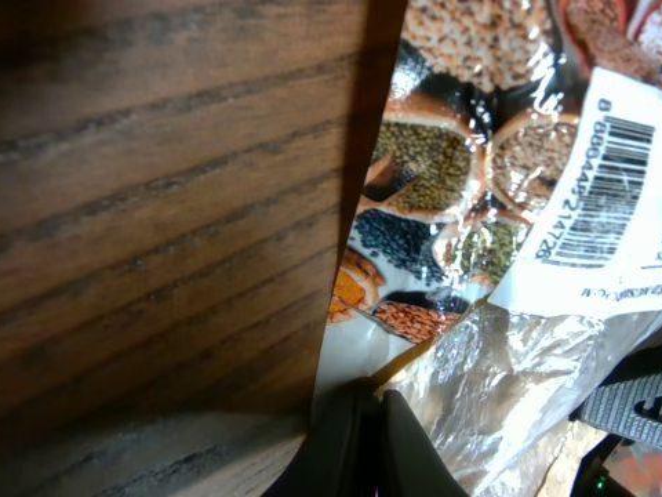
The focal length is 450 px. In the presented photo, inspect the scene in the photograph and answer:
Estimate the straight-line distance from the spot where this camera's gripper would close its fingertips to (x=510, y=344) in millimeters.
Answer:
41

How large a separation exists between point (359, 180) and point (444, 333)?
0.046 metres

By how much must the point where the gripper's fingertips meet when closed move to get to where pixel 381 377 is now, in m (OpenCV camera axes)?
(0.004, -0.006, 0.001)

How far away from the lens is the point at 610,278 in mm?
99

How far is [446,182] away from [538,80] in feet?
0.077

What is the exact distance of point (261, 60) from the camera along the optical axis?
48mm

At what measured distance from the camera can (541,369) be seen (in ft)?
0.376

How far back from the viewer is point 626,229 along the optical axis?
0.091 m

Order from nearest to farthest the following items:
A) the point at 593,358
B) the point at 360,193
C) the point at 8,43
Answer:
the point at 8,43, the point at 360,193, the point at 593,358

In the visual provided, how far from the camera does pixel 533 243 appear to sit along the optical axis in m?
0.089

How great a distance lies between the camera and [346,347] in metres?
0.086

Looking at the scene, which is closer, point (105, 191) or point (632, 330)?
point (105, 191)

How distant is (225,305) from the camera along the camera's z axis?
62 mm

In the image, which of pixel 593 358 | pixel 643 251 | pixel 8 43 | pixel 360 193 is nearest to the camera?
pixel 8 43

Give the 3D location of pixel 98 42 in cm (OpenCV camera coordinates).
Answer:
(-1.9, -1.7, 3.9)

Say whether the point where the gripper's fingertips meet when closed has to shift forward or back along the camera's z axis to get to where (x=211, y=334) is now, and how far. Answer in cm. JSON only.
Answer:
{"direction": "back", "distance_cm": 3.2}

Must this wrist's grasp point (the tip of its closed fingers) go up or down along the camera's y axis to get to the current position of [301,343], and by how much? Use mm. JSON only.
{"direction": "up", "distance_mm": 18}

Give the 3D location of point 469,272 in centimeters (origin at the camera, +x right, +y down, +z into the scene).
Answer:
(2.8, 0.5, 9.0)

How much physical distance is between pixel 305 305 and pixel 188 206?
1.17 inches

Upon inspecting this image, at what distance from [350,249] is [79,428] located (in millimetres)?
45

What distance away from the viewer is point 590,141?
0.259 feet

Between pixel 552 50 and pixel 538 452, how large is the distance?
129 mm

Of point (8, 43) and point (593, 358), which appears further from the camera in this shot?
point (593, 358)

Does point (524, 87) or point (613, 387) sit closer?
point (524, 87)

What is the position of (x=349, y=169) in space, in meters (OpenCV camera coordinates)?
(0.003, -0.012, 0.067)

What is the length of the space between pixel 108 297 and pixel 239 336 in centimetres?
2.1

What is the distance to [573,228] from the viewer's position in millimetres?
88
